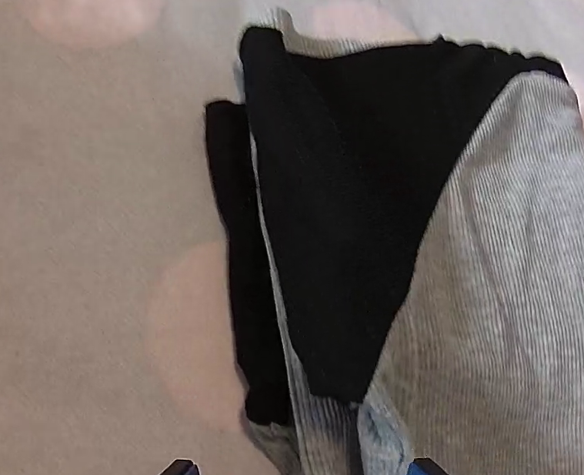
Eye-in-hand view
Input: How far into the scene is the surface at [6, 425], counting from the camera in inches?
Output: 6.4in
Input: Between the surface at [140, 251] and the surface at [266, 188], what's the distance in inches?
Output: 2.0in
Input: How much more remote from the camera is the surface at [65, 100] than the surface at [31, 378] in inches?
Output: 2.1in
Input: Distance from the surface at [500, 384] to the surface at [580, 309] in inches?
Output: 2.2in
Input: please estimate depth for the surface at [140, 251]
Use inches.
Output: 8.0in
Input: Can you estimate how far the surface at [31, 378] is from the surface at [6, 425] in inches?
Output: 0.7in
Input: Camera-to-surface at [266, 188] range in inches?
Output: 7.5in
